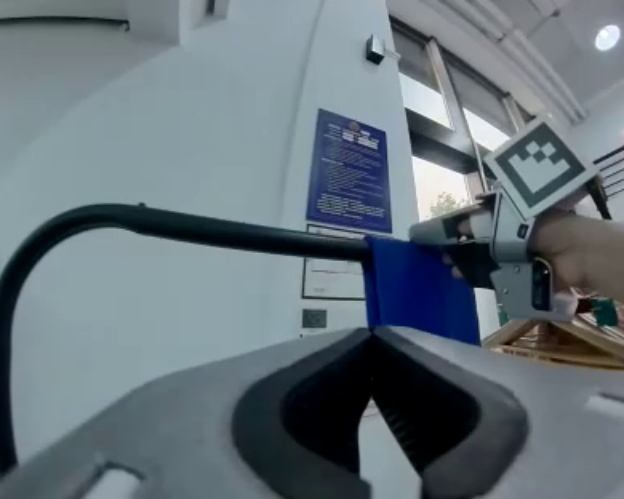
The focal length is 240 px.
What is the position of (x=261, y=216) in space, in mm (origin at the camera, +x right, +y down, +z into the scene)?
(-141, -89, 679)

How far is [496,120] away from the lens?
2170 millimetres

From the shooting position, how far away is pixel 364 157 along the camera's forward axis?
2.683 feet

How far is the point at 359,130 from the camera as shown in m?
0.845

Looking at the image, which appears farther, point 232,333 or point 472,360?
point 232,333

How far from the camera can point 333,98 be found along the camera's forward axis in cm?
85.2

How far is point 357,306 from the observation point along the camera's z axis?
678 millimetres

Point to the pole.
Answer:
[180, 229]

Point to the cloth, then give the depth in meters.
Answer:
(420, 287), 0.246 meters

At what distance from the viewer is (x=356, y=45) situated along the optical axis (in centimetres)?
100.4

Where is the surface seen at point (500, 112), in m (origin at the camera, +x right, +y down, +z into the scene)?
(2.508, -1.860, 2.305)

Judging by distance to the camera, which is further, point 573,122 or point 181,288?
point 573,122

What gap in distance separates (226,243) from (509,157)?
0.247 m

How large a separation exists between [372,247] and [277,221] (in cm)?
47.5

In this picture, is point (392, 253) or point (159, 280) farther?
point (159, 280)

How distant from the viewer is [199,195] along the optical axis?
0.645 m

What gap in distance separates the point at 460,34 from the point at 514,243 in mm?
3693

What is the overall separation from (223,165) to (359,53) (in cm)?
95.3

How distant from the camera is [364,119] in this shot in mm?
871
